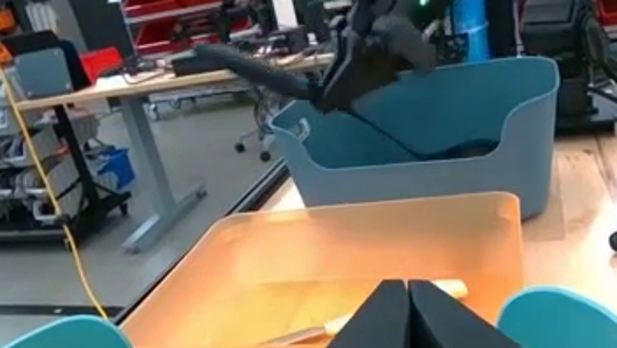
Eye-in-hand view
[INFO] distance from camera to the surface at [479, 259]: 0.4 metres.
[INFO] distance from camera to the surface at [36, 241]: 3.3 metres.
[INFO] distance from camera to the surface at [43, 37]: 2.7 metres.
[INFO] distance from camera to the surface at [0, 275]: 2.9 metres.
[INFO] distance from camera to the surface at [85, 25]: 5.2 metres.
